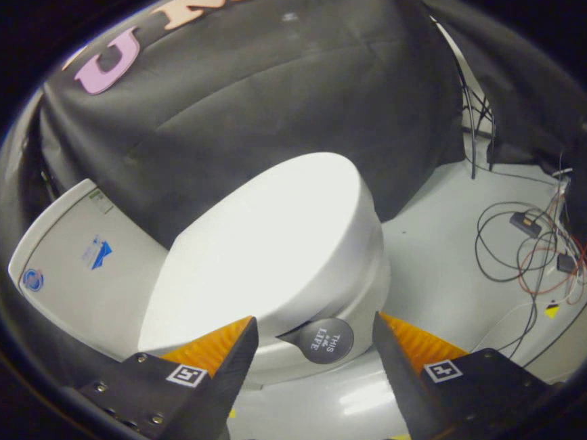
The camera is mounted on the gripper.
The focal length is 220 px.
Query: Estimate how far from the lens the spot at pixel (279, 82) is. Give it in mm. Answer in JSON.
Result: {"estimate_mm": 486}
Query: I need to know: is the spot at pixel (468, 317) nearer the camera than the spot at pixel (164, 191) is? Answer in JSON.
Result: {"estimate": true}
Query: Tell me how far into the scene the spot at pixel (180, 173) sits, measured from the camera. Give it in mm. Answer in JSON.
Result: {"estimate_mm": 634}
